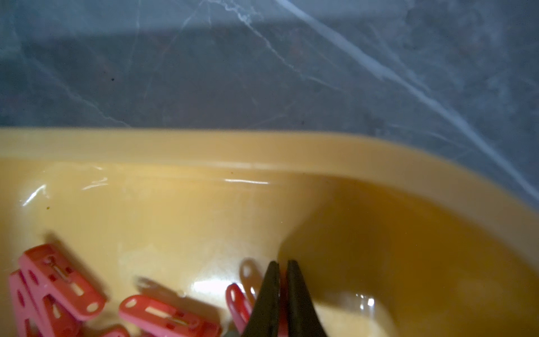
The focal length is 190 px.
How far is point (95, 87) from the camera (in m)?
0.111
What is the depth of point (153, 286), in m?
0.108
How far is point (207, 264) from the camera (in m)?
0.104
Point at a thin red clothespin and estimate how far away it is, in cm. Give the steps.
Location: (235, 303)
Opposite edges: (230, 311), (249, 303)
Span in pixels = sqrt((249 - 230)^2 + (311 - 303)^2) = 21 px
Actual span: about 1.2 cm
Depth = focal length * actual span / span in pixels = 190 * 1.2 / 21 = 10.9 cm
